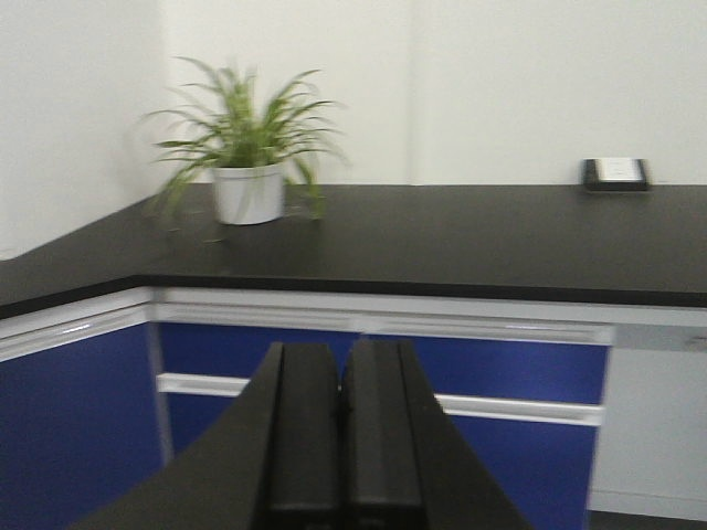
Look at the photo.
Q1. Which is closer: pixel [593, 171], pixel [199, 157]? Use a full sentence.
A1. In this photo, of pixel [593, 171] and pixel [199, 157], the one closer to the camera is pixel [199, 157].

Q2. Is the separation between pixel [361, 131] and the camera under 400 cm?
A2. Yes.

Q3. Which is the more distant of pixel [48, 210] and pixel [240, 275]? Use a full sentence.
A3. Between pixel [48, 210] and pixel [240, 275], the more distant from the lens is pixel [48, 210].

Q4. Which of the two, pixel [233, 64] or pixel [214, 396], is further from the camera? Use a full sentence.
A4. Comparing pixel [214, 396] and pixel [233, 64], the more distant object is pixel [233, 64].

